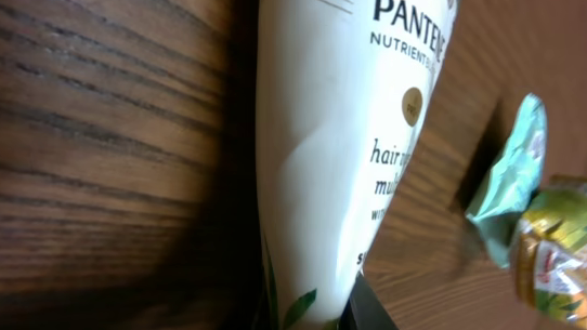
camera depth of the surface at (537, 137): 22 centimetres
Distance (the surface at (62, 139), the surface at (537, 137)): 25 centimetres
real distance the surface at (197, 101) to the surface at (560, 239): 24 centimetres
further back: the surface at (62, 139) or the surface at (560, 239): the surface at (560, 239)
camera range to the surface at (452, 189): 21 centimetres
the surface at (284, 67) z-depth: 7 centimetres
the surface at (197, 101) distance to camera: 9 centimetres
